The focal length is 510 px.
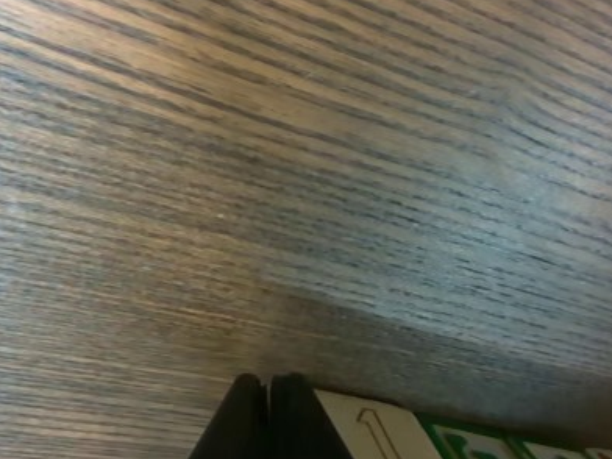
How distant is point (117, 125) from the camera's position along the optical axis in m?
0.084

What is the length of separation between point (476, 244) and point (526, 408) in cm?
5.3

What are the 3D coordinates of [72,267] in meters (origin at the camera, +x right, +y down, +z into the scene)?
(-0.043, 0.007, 0.091)

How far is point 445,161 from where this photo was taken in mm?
102

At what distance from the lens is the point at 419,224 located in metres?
0.106

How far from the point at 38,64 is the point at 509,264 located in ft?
0.334

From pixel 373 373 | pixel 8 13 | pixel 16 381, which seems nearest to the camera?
pixel 8 13

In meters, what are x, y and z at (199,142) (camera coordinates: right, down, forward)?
(-0.019, -0.015, 0.088)

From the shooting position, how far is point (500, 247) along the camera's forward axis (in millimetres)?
113

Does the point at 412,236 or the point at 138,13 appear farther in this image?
the point at 412,236

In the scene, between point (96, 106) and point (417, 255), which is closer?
point (96, 106)

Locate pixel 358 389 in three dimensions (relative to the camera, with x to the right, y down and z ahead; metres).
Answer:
(0.012, 0.037, 0.118)

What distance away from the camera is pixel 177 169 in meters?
0.089

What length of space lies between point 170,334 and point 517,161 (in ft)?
0.259

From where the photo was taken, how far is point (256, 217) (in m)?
0.096

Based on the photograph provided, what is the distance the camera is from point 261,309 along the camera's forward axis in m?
0.104

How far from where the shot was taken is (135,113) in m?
0.084

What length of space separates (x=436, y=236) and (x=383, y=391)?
0.129ft

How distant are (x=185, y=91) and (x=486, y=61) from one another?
0.056 metres

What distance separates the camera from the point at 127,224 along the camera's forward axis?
0.090 meters

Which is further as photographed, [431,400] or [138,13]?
[431,400]

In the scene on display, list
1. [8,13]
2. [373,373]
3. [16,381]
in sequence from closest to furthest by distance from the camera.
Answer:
[8,13] < [16,381] < [373,373]

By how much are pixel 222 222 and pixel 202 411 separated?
0.044m
